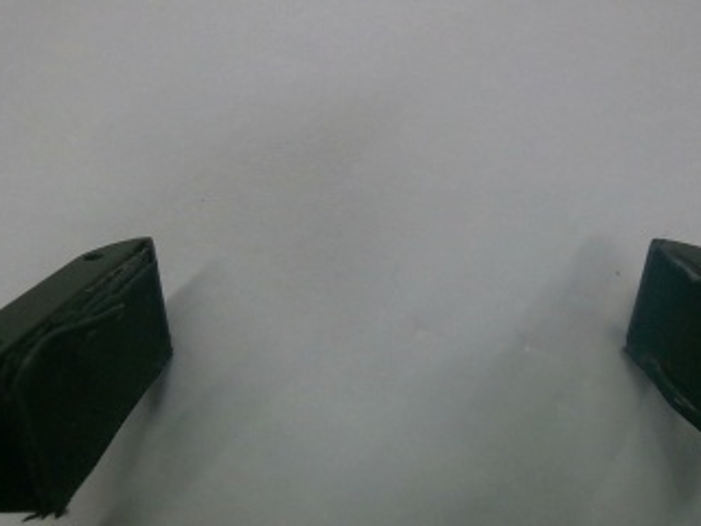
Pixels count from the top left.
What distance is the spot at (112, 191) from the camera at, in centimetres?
11.2 centimetres
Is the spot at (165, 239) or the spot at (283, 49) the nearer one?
the spot at (165, 239)
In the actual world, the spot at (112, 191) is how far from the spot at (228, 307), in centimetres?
4.1 centimetres
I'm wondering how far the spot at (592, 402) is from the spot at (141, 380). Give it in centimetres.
8.3 centimetres
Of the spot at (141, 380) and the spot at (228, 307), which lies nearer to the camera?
the spot at (141, 380)
